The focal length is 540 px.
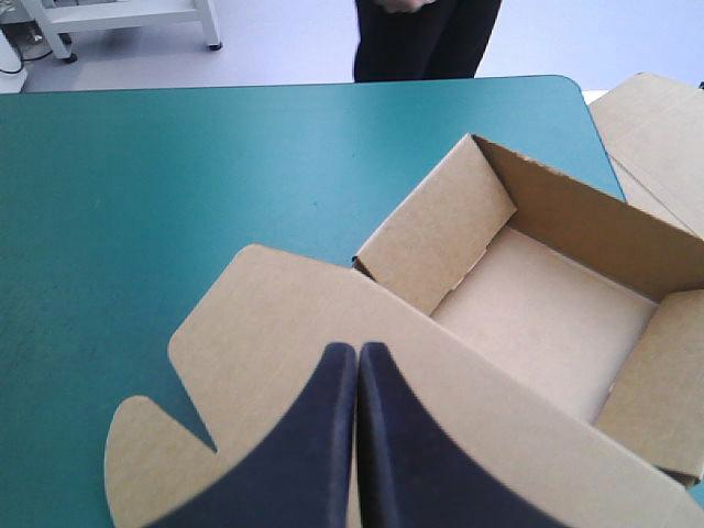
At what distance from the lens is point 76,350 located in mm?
520

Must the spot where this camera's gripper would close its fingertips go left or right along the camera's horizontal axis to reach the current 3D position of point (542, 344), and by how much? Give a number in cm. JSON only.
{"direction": "right", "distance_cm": 17.7}

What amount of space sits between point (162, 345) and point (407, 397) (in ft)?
1.552

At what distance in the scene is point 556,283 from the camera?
0.545 m

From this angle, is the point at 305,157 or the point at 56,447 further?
the point at 305,157

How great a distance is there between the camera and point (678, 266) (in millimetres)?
471

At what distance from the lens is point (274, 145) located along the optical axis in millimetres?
672

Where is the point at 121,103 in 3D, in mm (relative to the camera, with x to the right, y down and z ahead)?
(-304, -179, 727)

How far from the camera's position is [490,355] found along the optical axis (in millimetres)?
503

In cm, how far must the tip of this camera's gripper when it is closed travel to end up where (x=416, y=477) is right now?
5.3

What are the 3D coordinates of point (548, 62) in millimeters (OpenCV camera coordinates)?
(701, -625, 1941)

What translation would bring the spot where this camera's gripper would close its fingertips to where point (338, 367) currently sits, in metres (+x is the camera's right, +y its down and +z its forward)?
(-0.004, -0.007, -0.019)

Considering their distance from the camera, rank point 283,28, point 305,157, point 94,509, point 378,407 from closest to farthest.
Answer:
point 378,407
point 94,509
point 305,157
point 283,28

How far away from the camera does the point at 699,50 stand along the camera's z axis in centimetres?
195.7

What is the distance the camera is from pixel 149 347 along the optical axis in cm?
52.0

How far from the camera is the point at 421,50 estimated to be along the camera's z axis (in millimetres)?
955

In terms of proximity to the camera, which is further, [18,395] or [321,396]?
[18,395]

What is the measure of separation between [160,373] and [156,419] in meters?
0.043

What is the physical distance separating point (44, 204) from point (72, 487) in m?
0.327

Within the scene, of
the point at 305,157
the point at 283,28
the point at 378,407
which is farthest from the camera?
the point at 283,28

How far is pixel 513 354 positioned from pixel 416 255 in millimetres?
128

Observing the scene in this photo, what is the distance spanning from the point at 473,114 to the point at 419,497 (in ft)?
2.198

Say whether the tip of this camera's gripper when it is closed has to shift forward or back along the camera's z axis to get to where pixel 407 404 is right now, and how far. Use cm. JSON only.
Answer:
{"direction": "back", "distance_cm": 3.1}

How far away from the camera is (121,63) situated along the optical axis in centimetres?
200.1

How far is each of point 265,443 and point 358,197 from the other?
0.546 meters

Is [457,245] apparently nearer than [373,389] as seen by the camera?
No

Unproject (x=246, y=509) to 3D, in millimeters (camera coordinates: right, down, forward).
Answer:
(-12, 30, 61)
